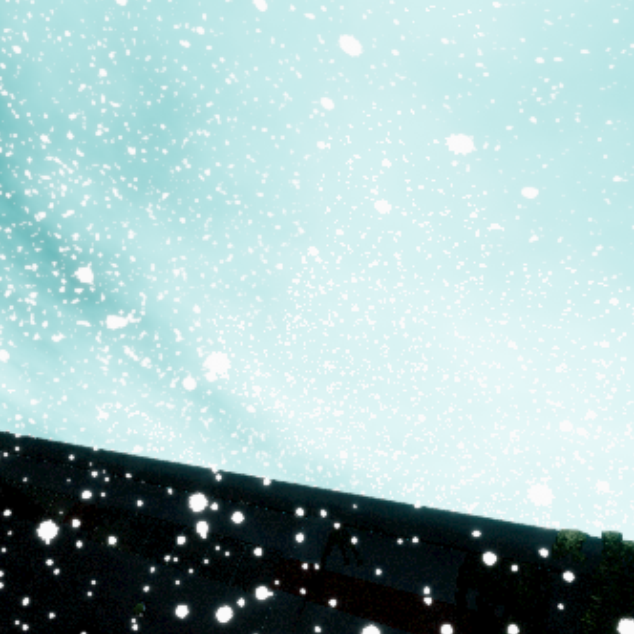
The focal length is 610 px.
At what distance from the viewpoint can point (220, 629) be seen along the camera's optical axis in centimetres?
1802

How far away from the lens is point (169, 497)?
22.8m

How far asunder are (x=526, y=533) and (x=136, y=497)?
14.8 m

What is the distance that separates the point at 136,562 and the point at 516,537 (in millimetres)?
13265

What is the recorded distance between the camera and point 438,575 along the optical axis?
644 inches

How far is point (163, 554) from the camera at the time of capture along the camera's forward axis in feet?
69.4

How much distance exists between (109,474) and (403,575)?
13.8 m

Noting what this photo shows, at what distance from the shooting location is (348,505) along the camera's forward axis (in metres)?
18.9

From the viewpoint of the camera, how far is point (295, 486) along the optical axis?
20.3 metres

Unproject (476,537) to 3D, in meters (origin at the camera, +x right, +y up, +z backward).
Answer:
(4.29, -6.05, -16.43)

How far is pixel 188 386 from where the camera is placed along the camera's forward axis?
6.62 m

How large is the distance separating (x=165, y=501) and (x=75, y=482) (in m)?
5.71

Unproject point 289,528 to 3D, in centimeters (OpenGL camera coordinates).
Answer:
(-94, -695, -1948)

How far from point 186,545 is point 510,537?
11.2 metres

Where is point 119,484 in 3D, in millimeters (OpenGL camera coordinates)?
(-8222, -6995, -24535)

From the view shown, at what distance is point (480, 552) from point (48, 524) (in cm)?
1404

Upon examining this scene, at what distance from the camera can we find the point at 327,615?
1689 cm

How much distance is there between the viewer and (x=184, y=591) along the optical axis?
19.5m
